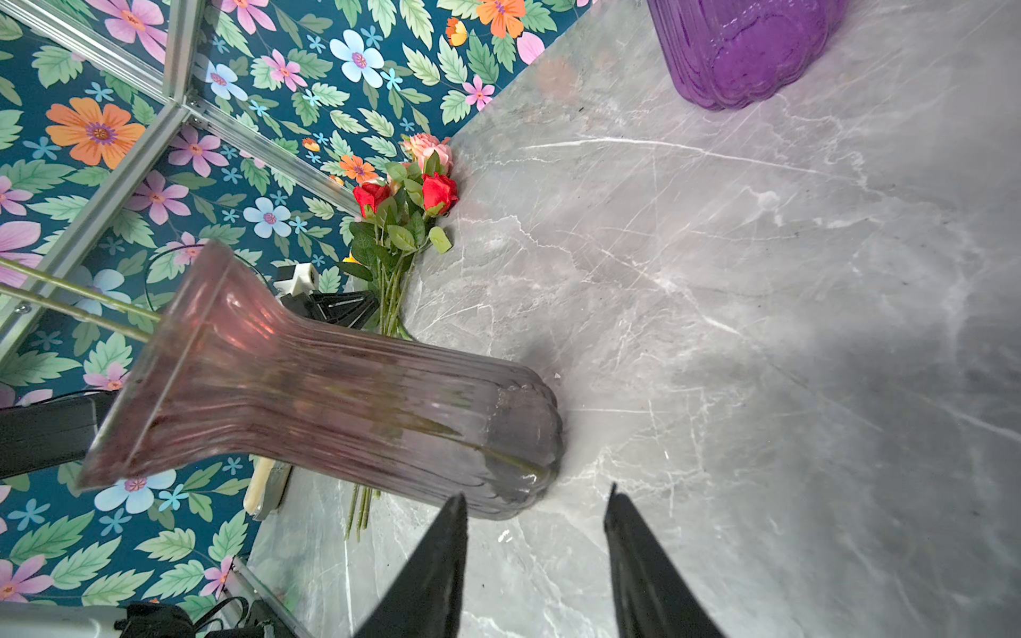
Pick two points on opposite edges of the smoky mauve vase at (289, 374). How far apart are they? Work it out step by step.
Real span: about 20.6 cm
Endpoints: (135, 363), (554, 395)
Span in pixels = sqrt((554 - 135)^2 + (395 - 363)^2) = 420 px
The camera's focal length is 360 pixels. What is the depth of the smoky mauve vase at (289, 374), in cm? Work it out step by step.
Distance = focal length * real span / span in pixels = 360 * 20.6 / 420 = 17.7 cm
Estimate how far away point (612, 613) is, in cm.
19.0
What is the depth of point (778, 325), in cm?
18.6
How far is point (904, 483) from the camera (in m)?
0.137
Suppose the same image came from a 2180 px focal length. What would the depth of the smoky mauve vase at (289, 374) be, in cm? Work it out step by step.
Distance = focal length * real span / span in pixels = 2180 * 20.6 / 420 = 106.9 cm
